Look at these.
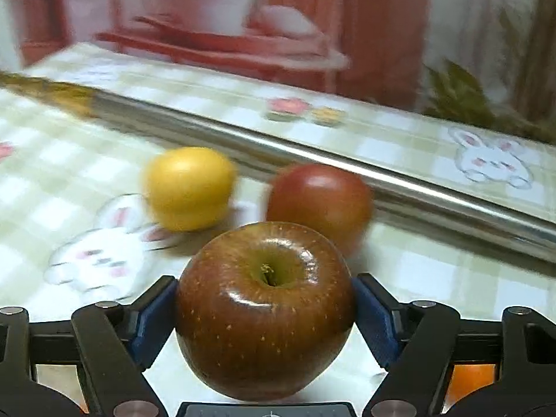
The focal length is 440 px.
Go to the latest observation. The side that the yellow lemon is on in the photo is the left.
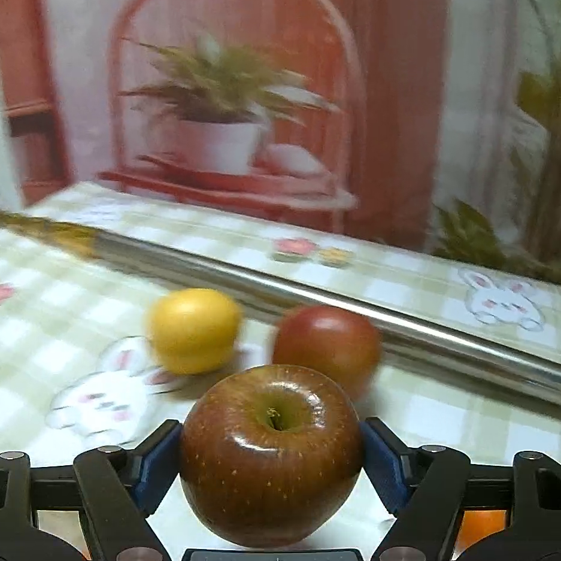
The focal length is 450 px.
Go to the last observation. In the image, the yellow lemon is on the left.
